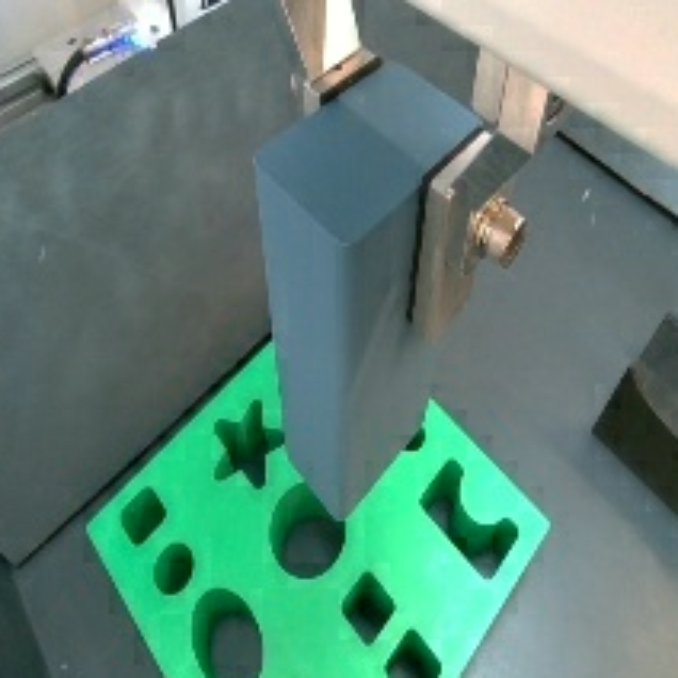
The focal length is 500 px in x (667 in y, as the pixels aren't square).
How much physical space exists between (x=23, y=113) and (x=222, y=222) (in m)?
0.47

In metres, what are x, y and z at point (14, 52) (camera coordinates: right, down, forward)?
(-0.519, -0.343, 0.823)

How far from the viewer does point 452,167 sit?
0.12 m

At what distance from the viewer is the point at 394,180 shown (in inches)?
4.60

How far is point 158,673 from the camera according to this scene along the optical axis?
346 mm

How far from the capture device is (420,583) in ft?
1.05

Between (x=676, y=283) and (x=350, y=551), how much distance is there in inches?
15.49

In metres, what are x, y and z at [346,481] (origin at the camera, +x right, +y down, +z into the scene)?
(0.003, 0.036, 0.169)

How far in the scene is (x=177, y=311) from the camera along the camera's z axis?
0.49m

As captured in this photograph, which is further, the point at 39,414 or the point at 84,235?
the point at 84,235

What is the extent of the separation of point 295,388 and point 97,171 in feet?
1.75

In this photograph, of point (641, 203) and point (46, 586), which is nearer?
point (46, 586)

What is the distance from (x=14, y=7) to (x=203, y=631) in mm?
821

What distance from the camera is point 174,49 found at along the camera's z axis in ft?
2.33

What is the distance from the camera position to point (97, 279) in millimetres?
516

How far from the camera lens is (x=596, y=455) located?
40.6 cm

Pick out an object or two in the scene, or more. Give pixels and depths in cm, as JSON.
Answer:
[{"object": "green board", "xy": [180, 609], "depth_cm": 31.8}]

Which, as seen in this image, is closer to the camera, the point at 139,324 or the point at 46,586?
the point at 46,586
